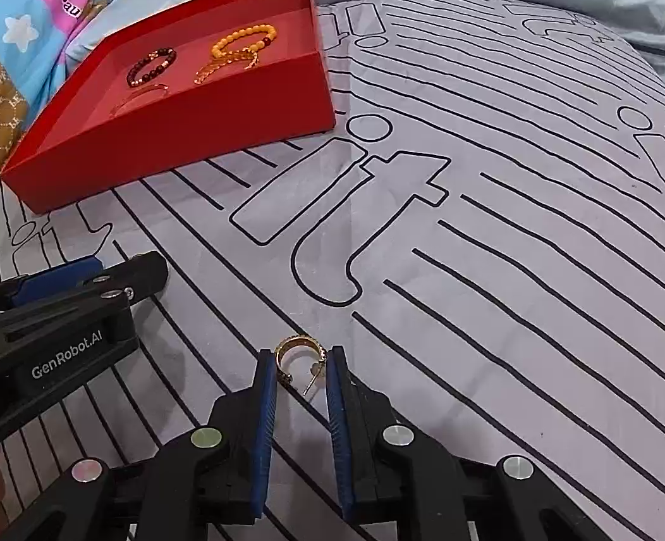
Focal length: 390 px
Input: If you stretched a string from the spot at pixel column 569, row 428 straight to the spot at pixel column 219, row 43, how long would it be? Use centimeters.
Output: 39.2 centimetres
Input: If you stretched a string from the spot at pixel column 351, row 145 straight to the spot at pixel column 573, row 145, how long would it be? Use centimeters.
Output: 12.5 centimetres
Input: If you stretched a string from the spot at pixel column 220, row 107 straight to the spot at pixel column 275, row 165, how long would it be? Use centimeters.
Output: 4.4 centimetres
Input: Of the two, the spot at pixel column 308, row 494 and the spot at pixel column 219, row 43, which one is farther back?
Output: the spot at pixel column 219, row 43
